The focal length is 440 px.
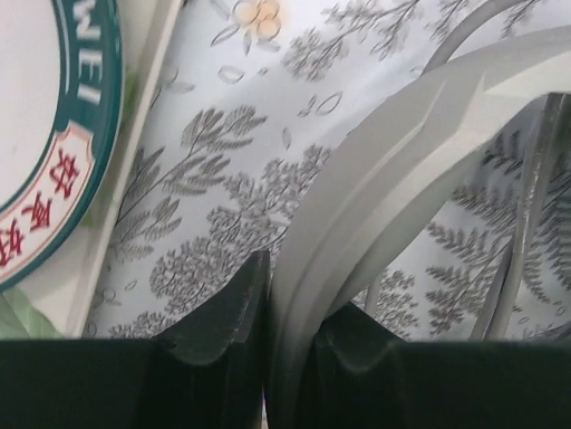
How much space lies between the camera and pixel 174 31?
0.160 meters

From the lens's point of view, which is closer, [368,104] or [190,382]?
[190,382]

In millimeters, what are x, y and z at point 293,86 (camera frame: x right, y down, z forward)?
(3, -48, 166)

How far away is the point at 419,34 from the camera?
16.0 centimetres

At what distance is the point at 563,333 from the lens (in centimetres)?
19.5

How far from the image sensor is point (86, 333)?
196mm

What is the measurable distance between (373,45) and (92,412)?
0.158 m

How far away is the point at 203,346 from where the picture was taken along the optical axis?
0.073 metres

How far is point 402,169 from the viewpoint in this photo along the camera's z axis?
0.082 metres

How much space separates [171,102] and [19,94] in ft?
0.170

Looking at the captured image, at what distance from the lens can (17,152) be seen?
0.517ft

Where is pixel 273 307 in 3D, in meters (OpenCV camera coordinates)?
(-0.003, 0.021, 0.097)

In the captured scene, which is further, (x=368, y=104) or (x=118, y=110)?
(x=368, y=104)

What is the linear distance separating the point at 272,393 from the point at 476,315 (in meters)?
0.134

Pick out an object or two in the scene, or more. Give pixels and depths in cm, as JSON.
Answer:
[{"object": "plate", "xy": [8, 97], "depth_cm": 15.3}, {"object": "headband", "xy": [409, 130], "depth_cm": 8.6}]

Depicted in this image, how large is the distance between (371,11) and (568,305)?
0.498 ft

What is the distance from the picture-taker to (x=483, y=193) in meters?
0.177
